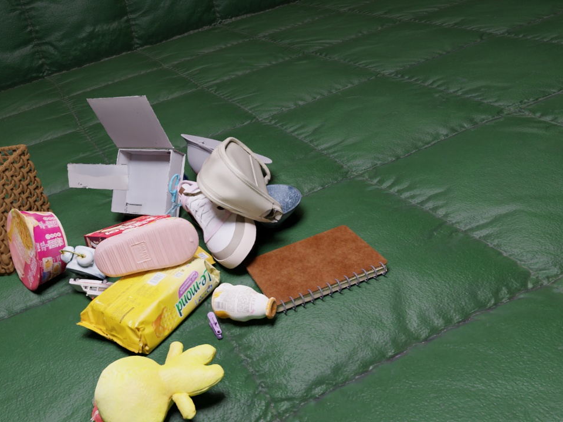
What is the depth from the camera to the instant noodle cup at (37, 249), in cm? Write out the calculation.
Opposite edges: (35, 211), (35, 290)
Physical size parallel to the image plane ≈ 17.0 cm
Size in pixels = 290 - 211 = 79 px
Focal length ≈ 540 px
Depth = focal length · physical size / size in pixels = 540 · 17.0 / 79 = 116.2 cm
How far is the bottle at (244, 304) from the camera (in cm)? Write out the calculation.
Opposite edges: (211, 298), (276, 309)
Physical size parallel to the image plane ≈ 11.3 cm
Size in pixels = √((276 - 211)² + (309 - 298)²) = 66 px
Depth = focal length · physical size / size in pixels = 540 · 11.3 / 66 = 92.5 cm
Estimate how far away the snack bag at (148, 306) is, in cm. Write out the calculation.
Opposite edges: (108, 339), (200, 247)
Physical size parallel to the image plane ≈ 24.1 cm
Size in pixels = √((200 - 108)² + (339 - 247)²) = 130 px
Depth = focal length · physical size / size in pixels = 540 · 24.1 / 130 = 100.1 cm
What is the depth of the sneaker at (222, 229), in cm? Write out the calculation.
Opposite edges: (178, 189), (255, 241)
Physical size parallel to the image plane ≈ 19.5 cm
Size in pixels = √((255 - 178)² + (241 - 189)²) = 93 px
Depth = focal length · physical size / size in pixels = 540 · 19.5 / 93 = 113.2 cm
